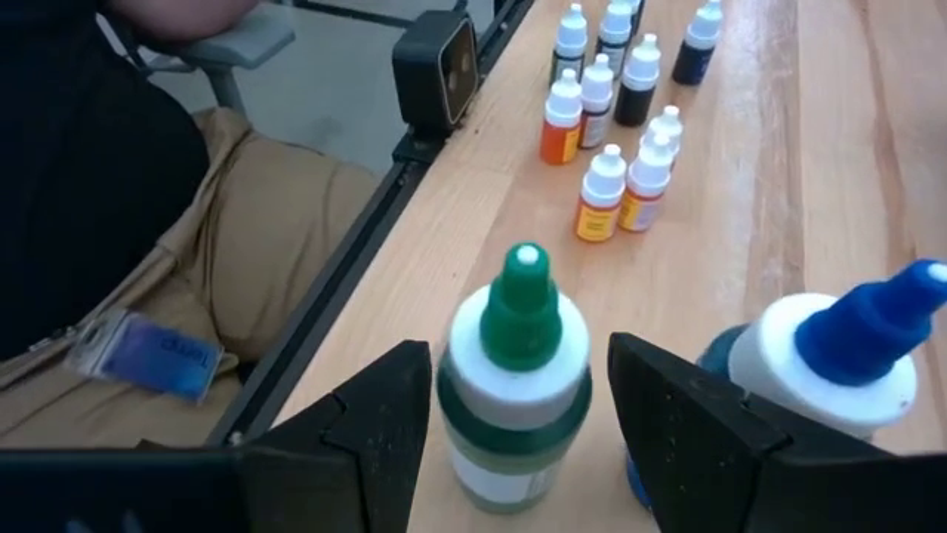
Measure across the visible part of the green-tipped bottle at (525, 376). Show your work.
True span ≈ 3.2 cm
Edges: (436, 382), (588, 373)
Span in the image = √((588 − 436)² + (382 − 373)²) = 152 px
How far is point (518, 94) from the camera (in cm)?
29.2
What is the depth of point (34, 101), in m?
0.373
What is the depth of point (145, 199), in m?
0.446
